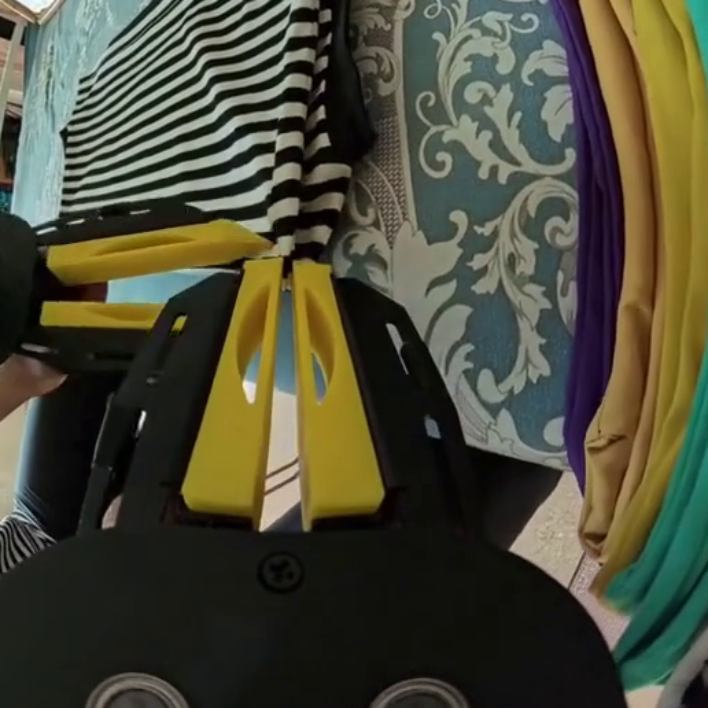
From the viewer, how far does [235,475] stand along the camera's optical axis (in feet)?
0.217

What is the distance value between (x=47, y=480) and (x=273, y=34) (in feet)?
1.945

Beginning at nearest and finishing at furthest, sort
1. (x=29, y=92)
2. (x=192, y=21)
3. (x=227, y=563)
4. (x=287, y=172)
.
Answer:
(x=227, y=563)
(x=287, y=172)
(x=192, y=21)
(x=29, y=92)

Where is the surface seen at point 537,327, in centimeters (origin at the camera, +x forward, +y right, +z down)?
(17.7, 8.8, -1.0)

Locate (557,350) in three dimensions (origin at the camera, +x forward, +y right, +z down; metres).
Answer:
(0.173, 0.097, 0.002)

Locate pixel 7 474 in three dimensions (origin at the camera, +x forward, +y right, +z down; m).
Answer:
(2.667, -3.194, 1.362)

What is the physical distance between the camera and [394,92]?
0.196 metres

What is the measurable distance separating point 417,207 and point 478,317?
0.224 ft

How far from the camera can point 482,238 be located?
186 mm

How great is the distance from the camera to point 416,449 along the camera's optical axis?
0.075 metres

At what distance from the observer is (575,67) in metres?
0.132

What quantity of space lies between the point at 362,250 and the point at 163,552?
201 mm

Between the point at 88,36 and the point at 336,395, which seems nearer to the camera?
the point at 336,395

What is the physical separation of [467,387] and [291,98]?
199 millimetres

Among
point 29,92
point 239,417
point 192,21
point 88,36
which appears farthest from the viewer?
point 29,92

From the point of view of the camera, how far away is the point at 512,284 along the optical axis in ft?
0.593

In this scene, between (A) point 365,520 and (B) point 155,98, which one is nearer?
(A) point 365,520

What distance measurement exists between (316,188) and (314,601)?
209 millimetres

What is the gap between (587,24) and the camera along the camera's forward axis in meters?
0.116

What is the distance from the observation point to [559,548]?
738 mm

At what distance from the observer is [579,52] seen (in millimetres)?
125

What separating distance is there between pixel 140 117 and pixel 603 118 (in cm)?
45.3

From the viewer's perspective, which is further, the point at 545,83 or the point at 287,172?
the point at 287,172
